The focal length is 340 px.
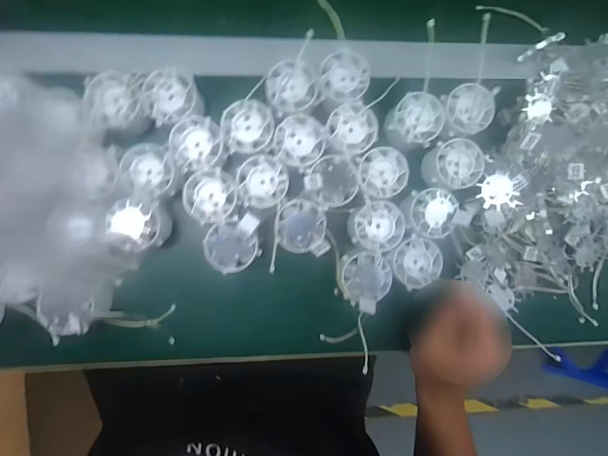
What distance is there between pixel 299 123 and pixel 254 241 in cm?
12.3

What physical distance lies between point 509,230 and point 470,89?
152mm

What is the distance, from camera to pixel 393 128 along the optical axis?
0.337 m

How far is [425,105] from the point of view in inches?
13.09

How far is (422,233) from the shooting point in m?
0.336

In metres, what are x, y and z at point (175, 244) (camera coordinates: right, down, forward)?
(-0.135, 0.017, 0.356)

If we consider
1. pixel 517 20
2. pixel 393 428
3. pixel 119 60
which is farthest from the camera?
pixel 393 428

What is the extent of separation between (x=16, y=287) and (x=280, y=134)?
28.2cm

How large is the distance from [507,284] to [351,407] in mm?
258

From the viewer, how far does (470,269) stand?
364mm

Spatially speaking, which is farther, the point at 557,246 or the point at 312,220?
the point at 557,246

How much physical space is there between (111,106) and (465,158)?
0.343 meters

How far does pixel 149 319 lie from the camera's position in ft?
1.094

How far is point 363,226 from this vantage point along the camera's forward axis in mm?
329

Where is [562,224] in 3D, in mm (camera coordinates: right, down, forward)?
(284, -4, 371)

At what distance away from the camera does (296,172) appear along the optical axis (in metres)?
0.335

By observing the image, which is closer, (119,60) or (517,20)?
(517,20)

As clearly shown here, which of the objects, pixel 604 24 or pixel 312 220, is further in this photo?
pixel 604 24

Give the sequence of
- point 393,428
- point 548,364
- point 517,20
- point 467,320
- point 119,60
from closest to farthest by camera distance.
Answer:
point 467,320, point 517,20, point 119,60, point 393,428, point 548,364

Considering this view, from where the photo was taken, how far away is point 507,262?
1.183 ft

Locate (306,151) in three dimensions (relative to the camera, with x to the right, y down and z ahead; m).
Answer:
(0.003, -0.074, 0.327)

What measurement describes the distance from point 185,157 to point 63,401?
573 millimetres

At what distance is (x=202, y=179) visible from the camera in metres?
0.321
